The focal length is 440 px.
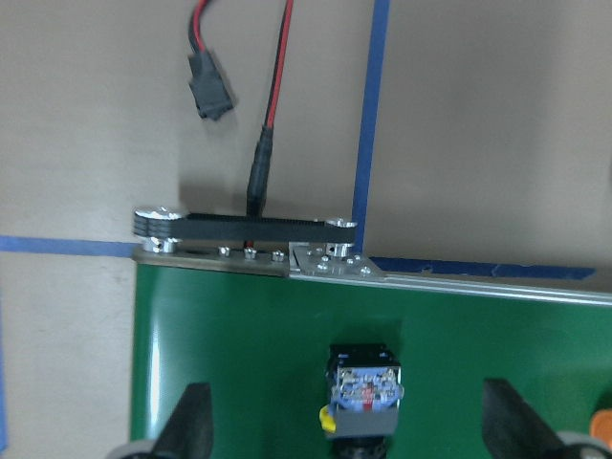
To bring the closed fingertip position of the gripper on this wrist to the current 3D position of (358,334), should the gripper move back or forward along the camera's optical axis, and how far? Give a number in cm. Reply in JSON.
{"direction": "forward", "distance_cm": 8.1}

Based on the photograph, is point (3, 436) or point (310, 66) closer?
point (310, 66)

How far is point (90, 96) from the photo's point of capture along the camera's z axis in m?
0.27

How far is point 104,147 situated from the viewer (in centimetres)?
27.7

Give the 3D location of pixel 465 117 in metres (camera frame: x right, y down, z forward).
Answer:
(0.106, -0.077, 0.300)

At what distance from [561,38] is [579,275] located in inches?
6.73

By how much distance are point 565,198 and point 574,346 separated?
0.378ft

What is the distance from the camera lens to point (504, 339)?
0.25 meters

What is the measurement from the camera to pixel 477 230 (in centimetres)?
31.7

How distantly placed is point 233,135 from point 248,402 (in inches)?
6.34

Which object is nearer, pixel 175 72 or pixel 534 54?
pixel 175 72

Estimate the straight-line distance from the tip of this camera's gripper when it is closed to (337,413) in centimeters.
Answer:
8.0

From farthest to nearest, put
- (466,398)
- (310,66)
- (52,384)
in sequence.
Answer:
(52,384)
(310,66)
(466,398)

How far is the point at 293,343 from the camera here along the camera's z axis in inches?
9.38

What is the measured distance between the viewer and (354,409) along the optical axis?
0.23m

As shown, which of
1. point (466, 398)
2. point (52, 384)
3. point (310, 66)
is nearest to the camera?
point (466, 398)

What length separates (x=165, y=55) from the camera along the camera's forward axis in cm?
27.0

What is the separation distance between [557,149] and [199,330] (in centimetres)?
26.9

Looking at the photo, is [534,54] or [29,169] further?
[534,54]

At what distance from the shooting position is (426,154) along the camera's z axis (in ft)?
0.99

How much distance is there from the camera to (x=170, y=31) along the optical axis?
10.55 inches

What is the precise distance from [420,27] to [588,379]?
24.0cm

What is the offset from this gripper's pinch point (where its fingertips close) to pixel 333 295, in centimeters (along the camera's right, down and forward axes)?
(0.1, -2.4, 7.6)

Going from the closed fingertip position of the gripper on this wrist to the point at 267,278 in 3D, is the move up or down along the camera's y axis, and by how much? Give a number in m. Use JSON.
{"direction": "up", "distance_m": 0.033}

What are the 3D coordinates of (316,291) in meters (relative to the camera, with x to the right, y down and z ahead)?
(0.004, 0.032, 0.235)

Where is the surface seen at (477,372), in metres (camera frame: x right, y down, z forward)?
(0.097, 0.081, 0.253)

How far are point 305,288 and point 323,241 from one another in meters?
0.04
